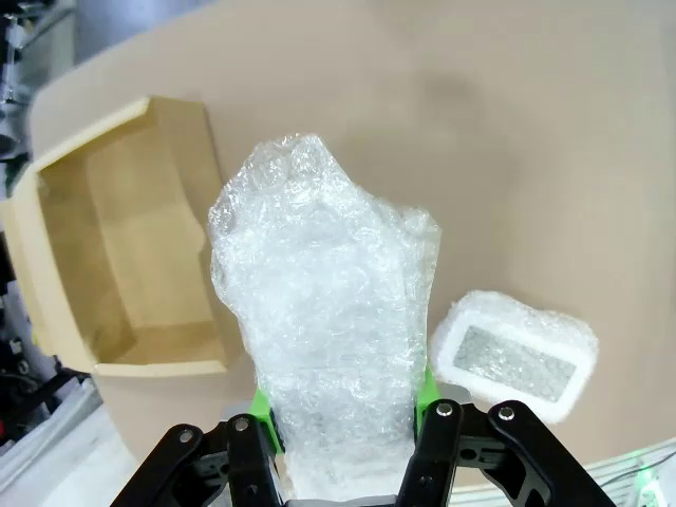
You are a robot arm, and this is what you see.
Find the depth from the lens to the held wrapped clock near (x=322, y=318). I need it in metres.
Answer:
approx. 0.106 m
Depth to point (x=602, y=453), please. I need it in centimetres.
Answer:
approx. 37.4 cm
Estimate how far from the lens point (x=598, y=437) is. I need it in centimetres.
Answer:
approx. 36.9 cm
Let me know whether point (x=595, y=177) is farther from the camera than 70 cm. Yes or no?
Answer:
no
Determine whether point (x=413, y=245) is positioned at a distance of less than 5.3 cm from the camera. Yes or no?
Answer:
no
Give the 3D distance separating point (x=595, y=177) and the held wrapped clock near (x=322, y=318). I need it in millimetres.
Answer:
approx. 326 mm
